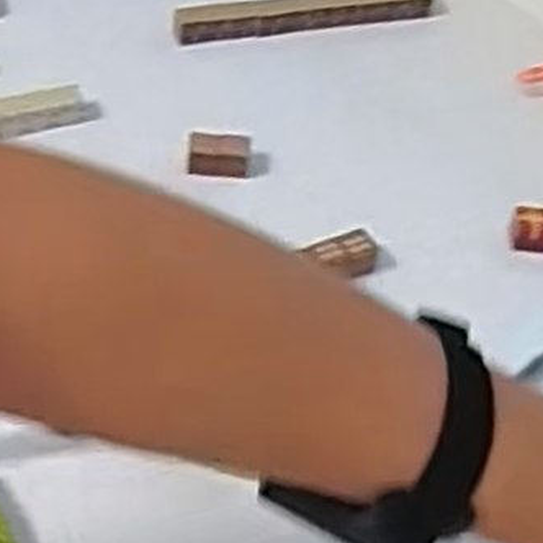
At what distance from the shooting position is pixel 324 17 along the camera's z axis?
95.9cm

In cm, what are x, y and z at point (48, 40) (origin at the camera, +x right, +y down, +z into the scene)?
(-17.9, -18.6, 92.8)

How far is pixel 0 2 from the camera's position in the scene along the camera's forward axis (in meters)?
0.96

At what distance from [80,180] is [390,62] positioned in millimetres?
599

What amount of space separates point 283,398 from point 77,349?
0.07 m

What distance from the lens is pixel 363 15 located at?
0.97 metres

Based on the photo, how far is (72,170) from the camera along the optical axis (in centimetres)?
36.6

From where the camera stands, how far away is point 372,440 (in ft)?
1.33

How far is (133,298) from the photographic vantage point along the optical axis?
0.34 m

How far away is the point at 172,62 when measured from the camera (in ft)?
3.03

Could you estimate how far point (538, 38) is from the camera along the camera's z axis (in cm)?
94.5

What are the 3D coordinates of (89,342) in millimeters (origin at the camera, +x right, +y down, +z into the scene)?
(-54, 21, 350)

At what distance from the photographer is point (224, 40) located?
938 millimetres

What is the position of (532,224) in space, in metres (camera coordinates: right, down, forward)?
(0.167, -0.031, 0.785)
